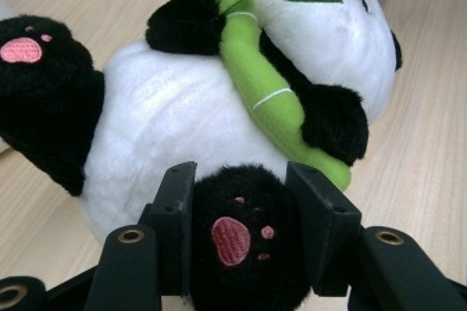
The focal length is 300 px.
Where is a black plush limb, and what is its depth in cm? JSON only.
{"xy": [186, 24], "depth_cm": 14.1}
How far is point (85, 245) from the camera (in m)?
0.205
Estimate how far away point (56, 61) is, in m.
0.123
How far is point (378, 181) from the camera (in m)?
0.206
